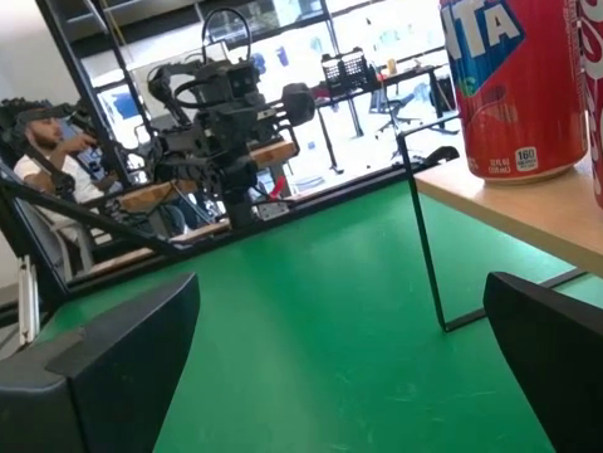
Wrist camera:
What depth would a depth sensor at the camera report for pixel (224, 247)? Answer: Approx. 75.2 cm
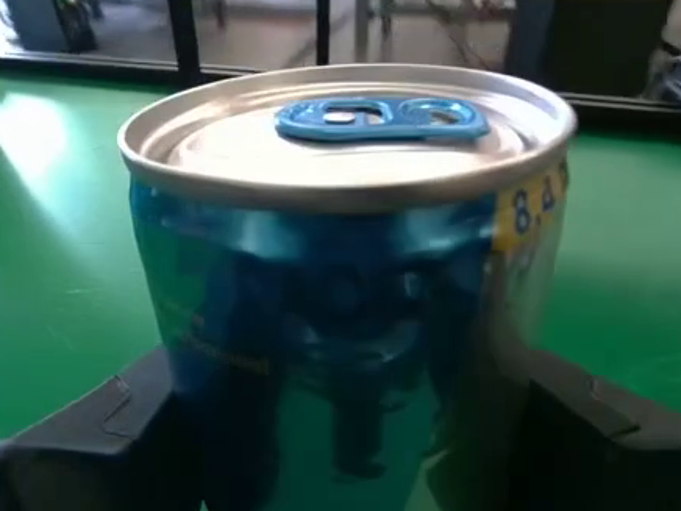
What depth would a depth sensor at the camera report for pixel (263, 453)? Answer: Approx. 6.7 cm
